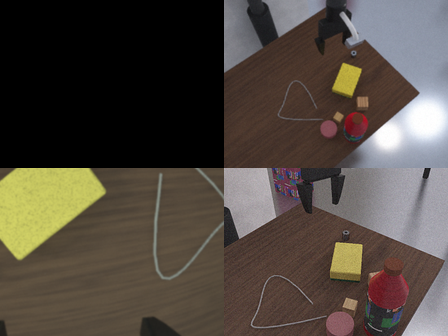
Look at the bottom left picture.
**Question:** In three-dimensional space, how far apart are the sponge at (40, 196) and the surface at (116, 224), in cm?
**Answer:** ~9.9cm.

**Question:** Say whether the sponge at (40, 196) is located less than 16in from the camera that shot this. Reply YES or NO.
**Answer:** YES.

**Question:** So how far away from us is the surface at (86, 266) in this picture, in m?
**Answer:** ~0.284m.

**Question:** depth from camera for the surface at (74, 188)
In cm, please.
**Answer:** ~22.6cm.

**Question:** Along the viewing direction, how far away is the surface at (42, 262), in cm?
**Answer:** ~26.7cm.

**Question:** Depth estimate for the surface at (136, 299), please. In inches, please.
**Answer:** ~12.5in.

